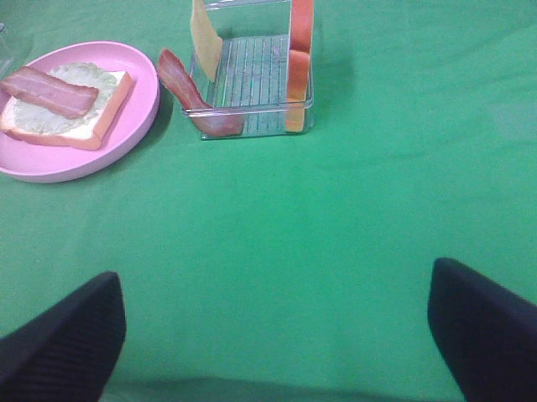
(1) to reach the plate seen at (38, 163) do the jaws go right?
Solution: no
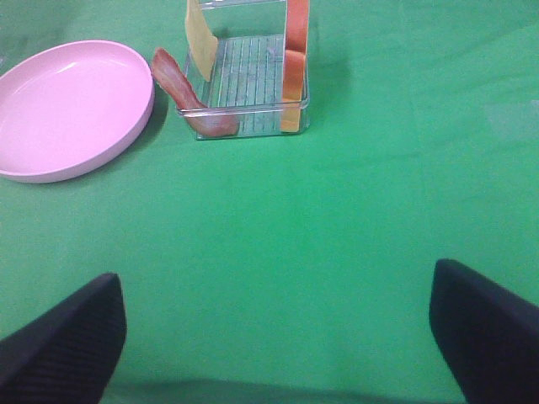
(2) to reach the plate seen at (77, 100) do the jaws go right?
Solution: no
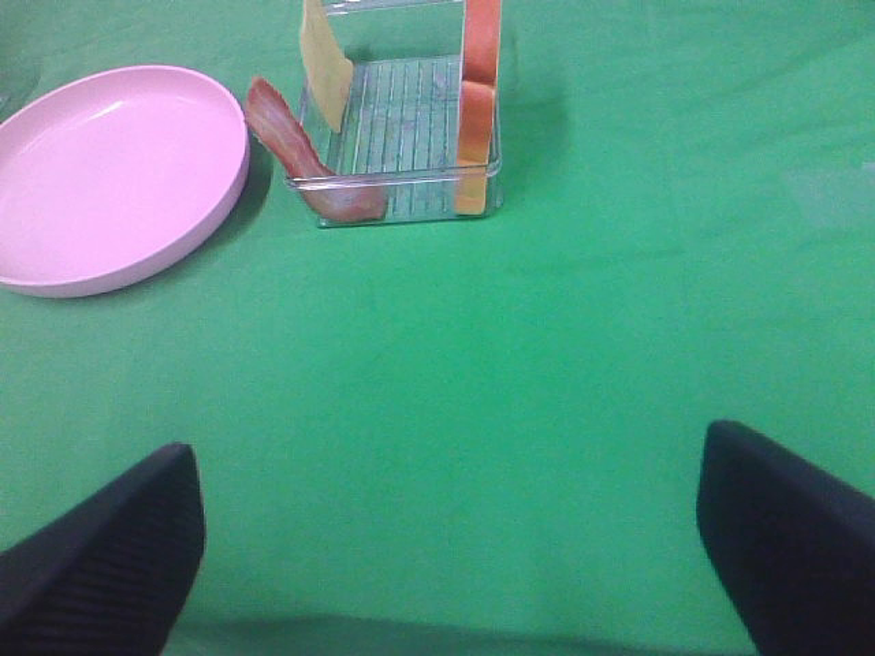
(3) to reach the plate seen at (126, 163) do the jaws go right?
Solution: no
